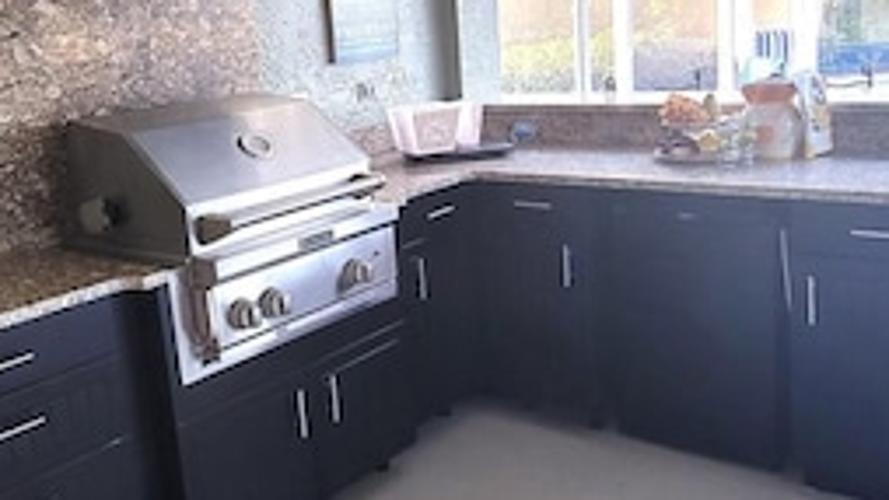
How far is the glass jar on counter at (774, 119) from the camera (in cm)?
290.2
